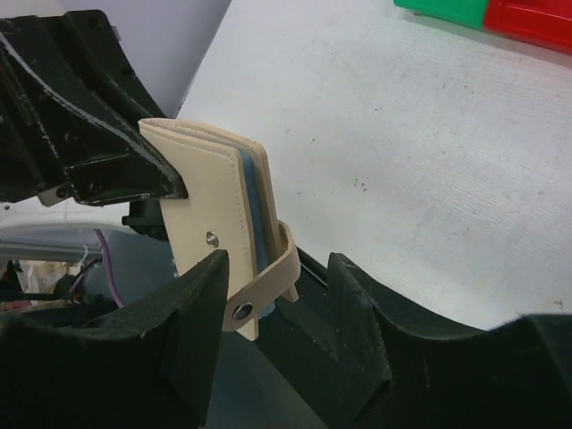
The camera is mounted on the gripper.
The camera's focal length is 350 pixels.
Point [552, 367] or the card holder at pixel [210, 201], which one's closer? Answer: point [552, 367]
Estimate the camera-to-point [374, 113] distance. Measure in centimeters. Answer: 46.5
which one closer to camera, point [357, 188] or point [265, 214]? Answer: point [265, 214]
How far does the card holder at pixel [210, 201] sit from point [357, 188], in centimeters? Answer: 33.0
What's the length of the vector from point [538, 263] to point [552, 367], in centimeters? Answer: 37.8
